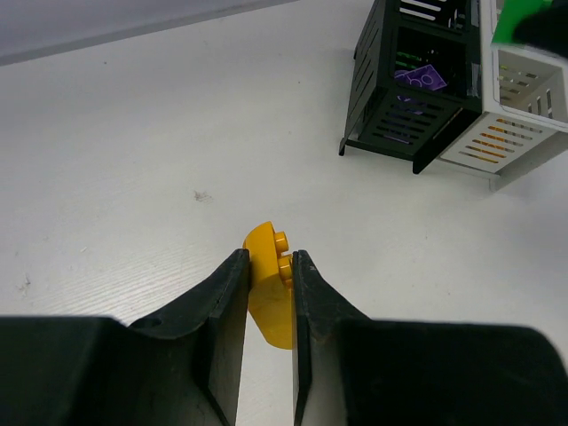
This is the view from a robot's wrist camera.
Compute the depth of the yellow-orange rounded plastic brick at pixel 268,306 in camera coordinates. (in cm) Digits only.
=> 14.5
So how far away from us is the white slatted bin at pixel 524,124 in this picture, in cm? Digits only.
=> 33.6
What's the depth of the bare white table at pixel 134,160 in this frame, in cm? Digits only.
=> 40.4
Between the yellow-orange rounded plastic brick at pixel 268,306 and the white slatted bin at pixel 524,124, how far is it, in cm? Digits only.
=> 33.5
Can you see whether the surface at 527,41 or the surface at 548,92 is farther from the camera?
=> surface at 548,92
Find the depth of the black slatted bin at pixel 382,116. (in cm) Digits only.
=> 37.2
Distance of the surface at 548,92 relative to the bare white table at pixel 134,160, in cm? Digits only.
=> 46.8
